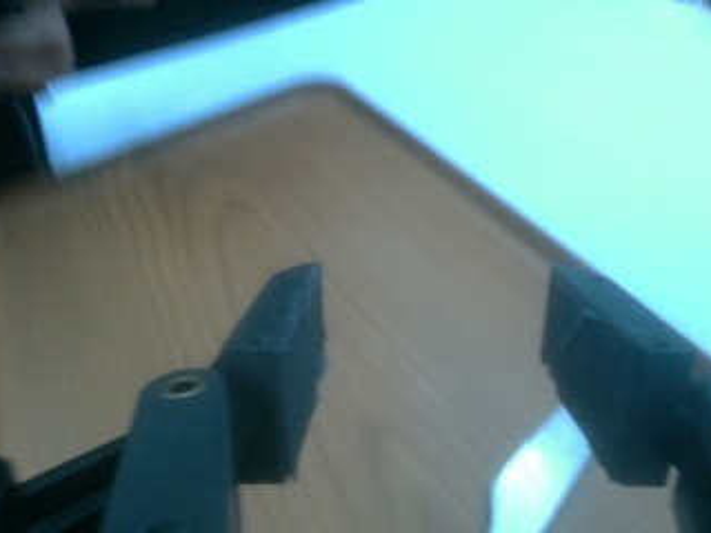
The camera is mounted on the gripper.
- What's the range from the camera to the spot at [32, 229]? [millimeters]
- 311 mm
- Is the spot at [358, 303] in excess of 600 mm from the lens? (yes/no)
- No
- What's the difference between how far the spot at [218, 161] is and how far the spot at [503, 240] is from the camera? [millimeters]
- 83 mm
- Compare the depth of the spot at [656, 61] and the spot at [7, 447]. Which is farther?
- The spot at [656, 61]
- Less than 900 mm between the lens and the spot at [532, 58]? (yes/no)
- Yes
- Can you measure the spot at [503, 240] to the spot at [7, 447]? [millimeters]
- 245 mm
